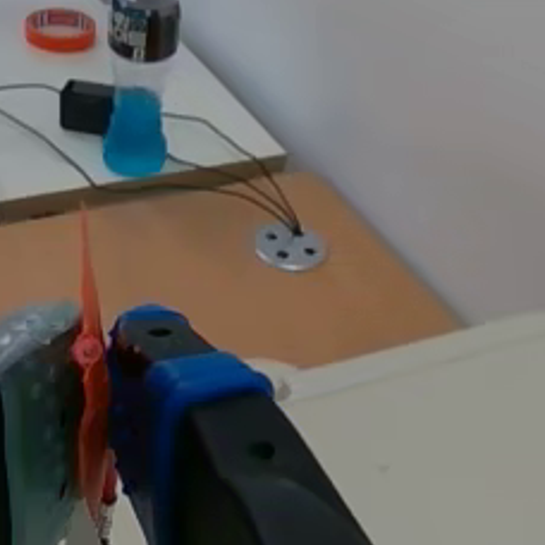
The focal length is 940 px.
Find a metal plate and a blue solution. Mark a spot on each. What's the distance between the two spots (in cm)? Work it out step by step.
Metal plate: pixel (288, 252), depth ≈ 95.2 cm
Blue solution: pixel (135, 139), depth ≈ 100.4 cm
Offset in the image plane ≈ 20.1 cm
Depth offset = 100.4 − 95.2 = 5.2 cm
Total distance = √(offset in the image plane² + depth offset²) = √(20.1² + 5.2²) = 20.8 cm
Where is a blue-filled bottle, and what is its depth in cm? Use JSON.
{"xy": [144, 13], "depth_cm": 89.2}
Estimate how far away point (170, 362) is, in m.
0.107
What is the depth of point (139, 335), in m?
0.118
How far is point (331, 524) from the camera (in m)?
0.078
